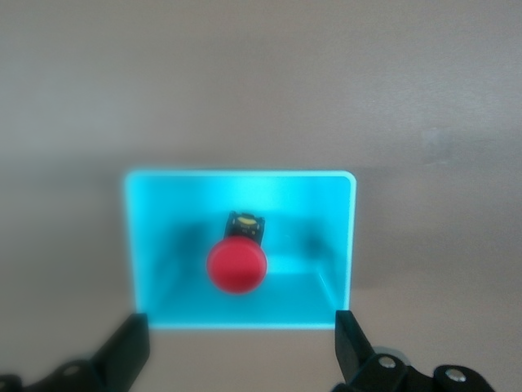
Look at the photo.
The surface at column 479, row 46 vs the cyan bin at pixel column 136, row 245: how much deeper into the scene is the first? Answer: 0.039 m
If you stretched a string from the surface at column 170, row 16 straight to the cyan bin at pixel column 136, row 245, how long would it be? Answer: 0.172 m
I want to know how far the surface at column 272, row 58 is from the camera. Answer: 0.245 m
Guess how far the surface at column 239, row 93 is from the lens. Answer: 0.250 m
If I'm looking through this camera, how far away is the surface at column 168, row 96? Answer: 0.250 m
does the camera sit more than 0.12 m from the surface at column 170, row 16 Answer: yep
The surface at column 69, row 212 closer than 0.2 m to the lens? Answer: nope
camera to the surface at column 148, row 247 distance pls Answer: 0.222 m
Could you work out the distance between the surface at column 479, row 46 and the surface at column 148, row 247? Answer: 0.292 m
